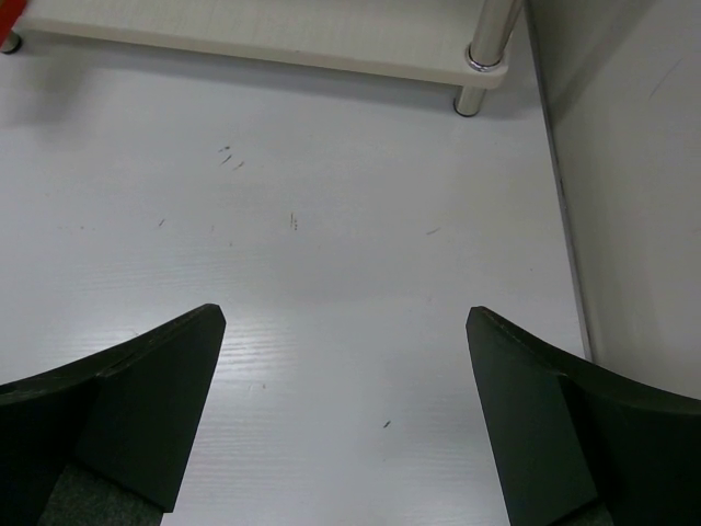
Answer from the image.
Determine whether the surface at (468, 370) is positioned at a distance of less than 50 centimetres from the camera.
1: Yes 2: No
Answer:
1
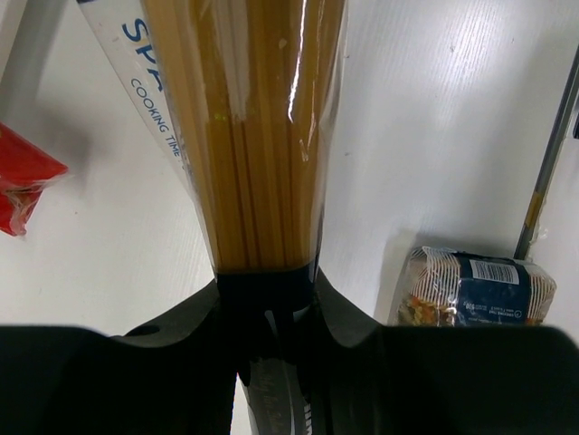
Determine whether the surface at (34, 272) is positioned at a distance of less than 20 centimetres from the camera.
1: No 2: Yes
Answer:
1
